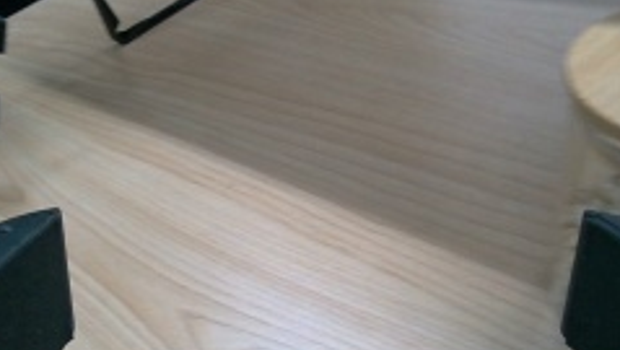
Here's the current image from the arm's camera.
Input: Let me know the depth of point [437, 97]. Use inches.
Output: approximately 11.2 inches
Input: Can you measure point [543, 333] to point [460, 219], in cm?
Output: approximately 5.5 centimetres
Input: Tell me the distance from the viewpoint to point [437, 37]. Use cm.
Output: approximately 32.9 centimetres
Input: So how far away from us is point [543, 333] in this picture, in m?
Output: approximately 0.178 metres
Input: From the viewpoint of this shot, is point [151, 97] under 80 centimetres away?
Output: yes
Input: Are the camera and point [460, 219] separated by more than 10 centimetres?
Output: yes
